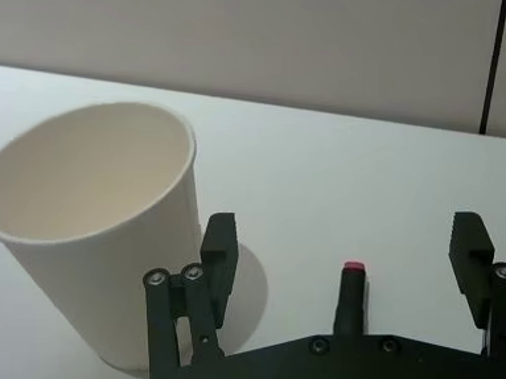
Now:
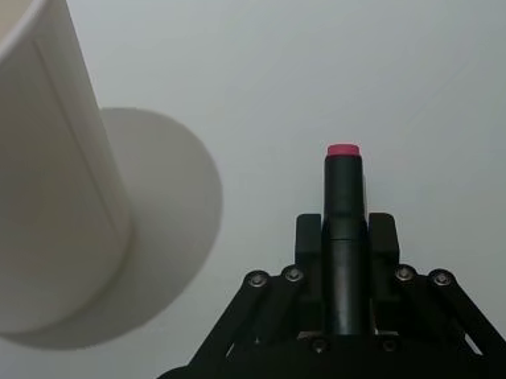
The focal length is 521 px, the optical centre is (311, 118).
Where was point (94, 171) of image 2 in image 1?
[195, 256]
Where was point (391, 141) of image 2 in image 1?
[384, 255]
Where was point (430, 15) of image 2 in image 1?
[416, 168]
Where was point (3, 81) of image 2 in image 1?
[172, 197]
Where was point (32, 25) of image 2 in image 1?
[186, 173]
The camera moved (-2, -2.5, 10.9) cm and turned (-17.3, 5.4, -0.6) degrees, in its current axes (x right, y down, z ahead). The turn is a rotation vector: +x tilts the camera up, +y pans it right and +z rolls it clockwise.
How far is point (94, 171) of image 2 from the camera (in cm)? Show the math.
Match in image 1: (195, 256)
Lens distortion: small
With the camera's turn undone = (195, 256) rotated by (17.3, -5.4, 0.6) degrees = (146, 95)
Parallax in y = 95 - 171 = -76 px
Pixels from centre = 95 - 118 = -23 px
Depth = (focal length * move down - pixels from centre * move ahead) / parallax = (521 * (-2.5) - (-23) * 10.9) / (-76) = (-1302.5 - (-250.7)) / (-76) = -1051.8 / (-76) = 13.8 cm
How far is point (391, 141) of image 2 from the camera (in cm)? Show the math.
Match in image 1: (384, 255)
Lens distortion: small
With the camera's turn undone = (384, 255) rotated by (17.3, -5.4, 0.6) degrees = (332, 95)
Parallax in x = 332 - 391 = -59 px
Pixels from centre = 332 - 311 = 21 px
Depth = (focal length * move right - pixels from centre * move ahead) / parallax = (521 * (-2) - 21 * 10.9) / (-59) = (-1042 - 228.9) / (-59) = -1270.9 / (-59) = 21.5 cm
